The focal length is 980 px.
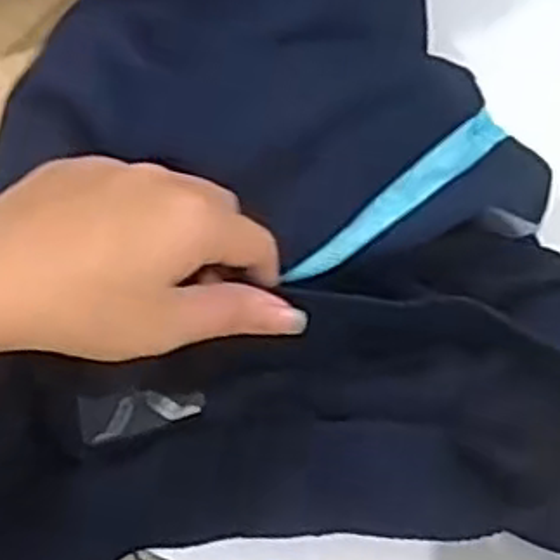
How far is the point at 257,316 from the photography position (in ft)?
1.22

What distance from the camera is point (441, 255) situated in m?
0.41

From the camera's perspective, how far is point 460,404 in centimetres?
41.5

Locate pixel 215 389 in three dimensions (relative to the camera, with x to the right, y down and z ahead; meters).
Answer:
(-0.028, 0.047, 0.422)

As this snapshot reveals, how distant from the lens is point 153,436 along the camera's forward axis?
1.379 feet

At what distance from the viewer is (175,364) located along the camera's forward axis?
0.42 meters

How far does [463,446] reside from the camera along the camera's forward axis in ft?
1.36

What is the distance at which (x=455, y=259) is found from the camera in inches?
16.15

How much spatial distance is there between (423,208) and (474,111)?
81 mm

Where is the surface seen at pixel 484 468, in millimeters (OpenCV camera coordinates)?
(86, 79, 414)

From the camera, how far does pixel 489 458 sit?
0.41 meters

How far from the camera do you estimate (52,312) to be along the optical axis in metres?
0.32

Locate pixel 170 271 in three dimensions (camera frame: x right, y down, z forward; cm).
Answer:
(-3.8, -0.3, 34.3)
